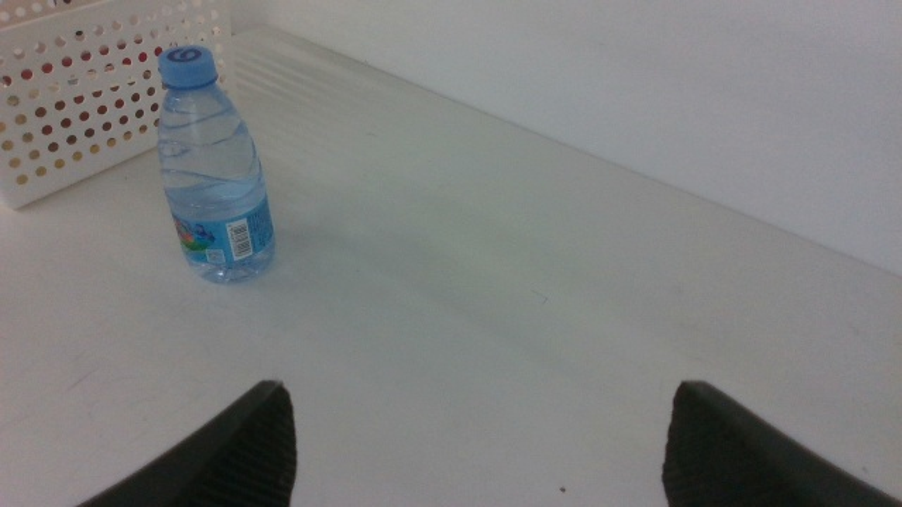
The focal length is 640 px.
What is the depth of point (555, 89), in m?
0.624
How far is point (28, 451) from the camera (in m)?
0.365
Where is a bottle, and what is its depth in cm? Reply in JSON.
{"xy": [216, 169], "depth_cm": 40.6}
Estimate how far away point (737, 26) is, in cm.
49.3
